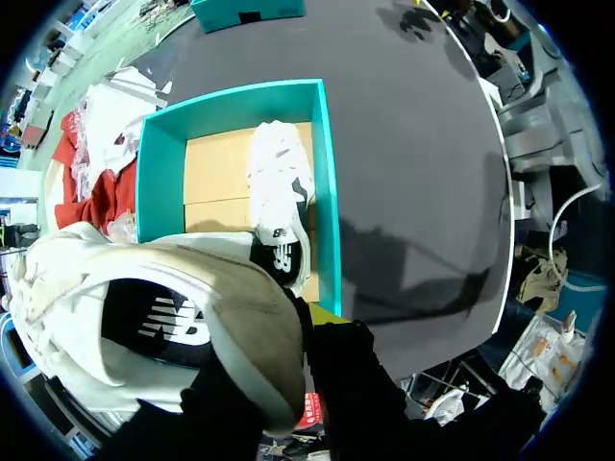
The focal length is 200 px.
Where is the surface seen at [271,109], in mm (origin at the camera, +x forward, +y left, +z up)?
(299, 46, 201)

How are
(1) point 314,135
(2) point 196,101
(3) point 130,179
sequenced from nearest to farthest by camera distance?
(2) point 196,101, (1) point 314,135, (3) point 130,179

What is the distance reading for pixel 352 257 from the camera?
0.381m

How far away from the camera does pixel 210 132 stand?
0.351 m

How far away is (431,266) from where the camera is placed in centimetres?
38.0

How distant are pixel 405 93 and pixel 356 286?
0.461 meters

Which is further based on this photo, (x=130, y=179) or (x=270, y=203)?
(x=130, y=179)

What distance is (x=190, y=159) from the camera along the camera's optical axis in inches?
14.41

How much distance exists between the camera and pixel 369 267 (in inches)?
15.04

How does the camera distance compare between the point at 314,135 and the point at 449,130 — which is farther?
the point at 449,130

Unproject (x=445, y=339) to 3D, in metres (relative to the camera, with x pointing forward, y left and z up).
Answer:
(0.390, -0.405, -0.308)

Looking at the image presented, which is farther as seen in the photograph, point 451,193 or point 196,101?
point 451,193

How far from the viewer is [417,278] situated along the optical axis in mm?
382

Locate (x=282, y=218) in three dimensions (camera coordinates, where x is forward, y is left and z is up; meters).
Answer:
(0.277, 0.023, 0.014)

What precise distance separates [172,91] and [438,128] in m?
0.679

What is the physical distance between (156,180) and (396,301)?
0.528m

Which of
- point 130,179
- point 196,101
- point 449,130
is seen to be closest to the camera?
point 196,101

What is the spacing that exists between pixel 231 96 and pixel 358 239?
334mm

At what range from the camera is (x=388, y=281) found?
1.256 ft

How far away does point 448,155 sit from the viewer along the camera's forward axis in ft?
1.195

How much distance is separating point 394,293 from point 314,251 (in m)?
0.199

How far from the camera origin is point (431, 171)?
1.208ft

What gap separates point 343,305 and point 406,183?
11.14 inches
